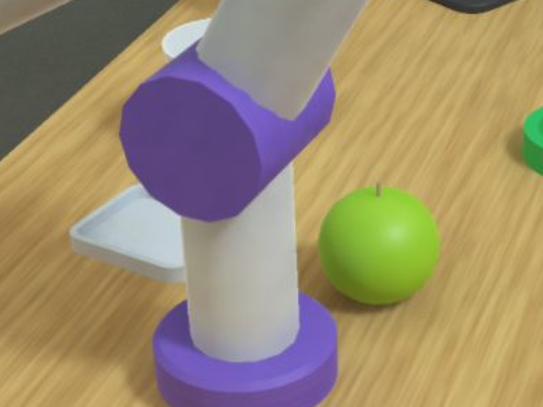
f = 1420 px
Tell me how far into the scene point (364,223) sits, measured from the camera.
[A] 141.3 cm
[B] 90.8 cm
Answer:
B
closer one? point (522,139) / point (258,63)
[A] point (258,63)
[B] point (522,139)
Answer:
A
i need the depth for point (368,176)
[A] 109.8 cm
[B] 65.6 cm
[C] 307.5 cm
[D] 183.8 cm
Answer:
A
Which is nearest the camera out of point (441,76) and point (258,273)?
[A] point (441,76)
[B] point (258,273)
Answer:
B
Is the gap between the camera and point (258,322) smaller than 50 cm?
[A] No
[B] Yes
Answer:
A
